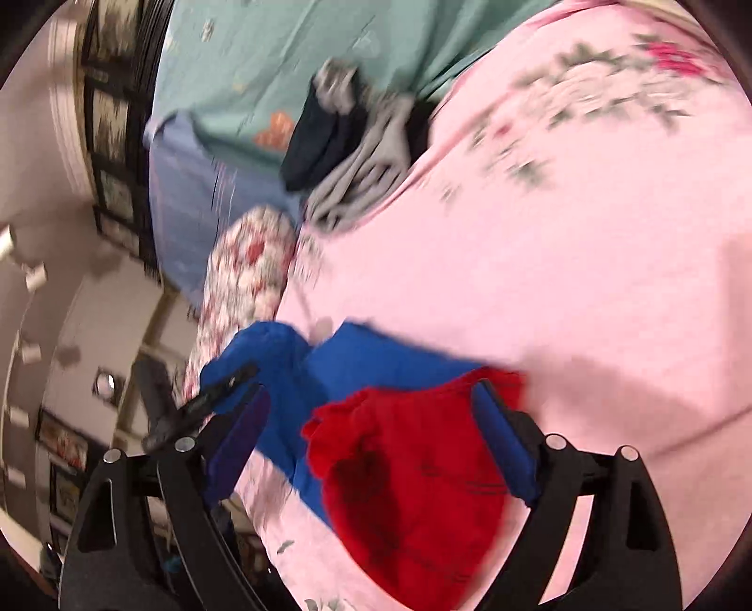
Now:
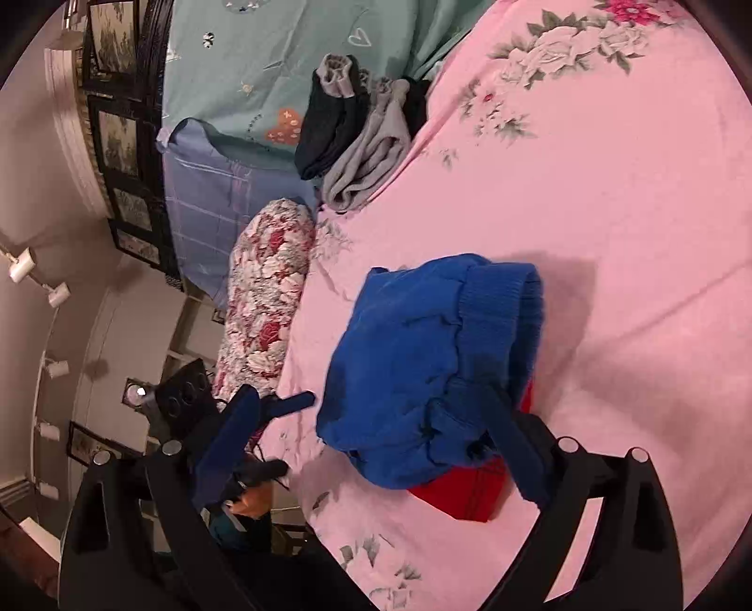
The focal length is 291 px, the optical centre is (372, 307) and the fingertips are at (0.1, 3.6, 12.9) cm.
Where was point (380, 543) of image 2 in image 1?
[346, 606]
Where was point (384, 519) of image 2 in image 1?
[350, 586]
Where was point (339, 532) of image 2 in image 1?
[304, 585]
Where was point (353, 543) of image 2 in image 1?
[318, 598]
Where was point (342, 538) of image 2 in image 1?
[307, 590]
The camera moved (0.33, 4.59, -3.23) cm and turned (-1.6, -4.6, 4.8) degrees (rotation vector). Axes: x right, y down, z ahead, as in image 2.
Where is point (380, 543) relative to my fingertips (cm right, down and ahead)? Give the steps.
Match in image 1: (346, 606)
Lens distortion: too large to triangulate
Estimated depth ≈ 17.4 cm
Right of the camera ≈ 0.7 cm
Down from the camera ≈ 18.8 cm
Offset = (right, down, depth) - fingertips = (0.7, 18.8, 17.4) - (0.1, 3.6, 12.9) = (0.6, 15.2, 4.5) cm
If I closed now, would that point be between the fingertips? no
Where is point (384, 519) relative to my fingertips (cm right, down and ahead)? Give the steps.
Match in image 1: (350, 586)
Lens distortion: too large to triangulate
Estimated depth ≈ 18.9 cm
Right of the camera ≈ 1.0 cm
Down from the camera ≈ 17.2 cm
Offset = (right, down, depth) - fingertips = (1.0, 17.2, 18.9) - (0.1, 3.6, 12.9) = (0.9, 13.6, 6.0) cm
If I closed now, would that point be between the fingertips? no
